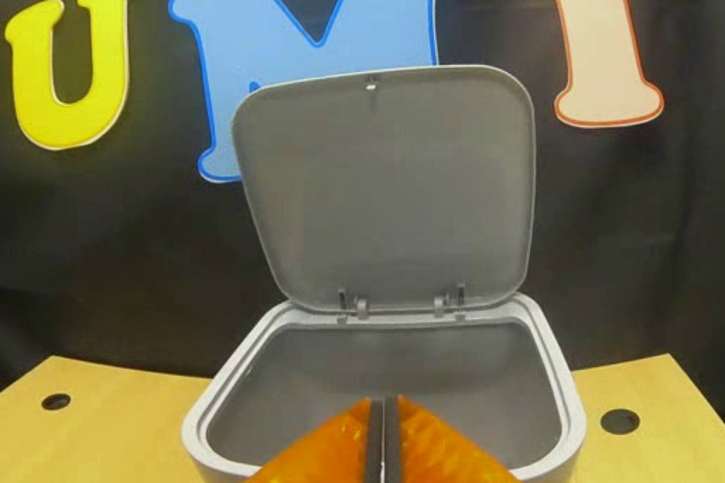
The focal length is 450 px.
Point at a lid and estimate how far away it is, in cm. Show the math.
Location: (385, 154)
Opposite edges: (248, 201), (533, 180)
Span in the image = sqrt((533 - 248)^2 + (201 - 180)^2) = 286 px
Actual span: about 20.1 cm
Distance = focal length * actual span / span in the image = 450 * 20.1 / 286 = 31.6 cm
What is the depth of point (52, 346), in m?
0.640
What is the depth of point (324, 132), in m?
0.292
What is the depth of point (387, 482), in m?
0.093
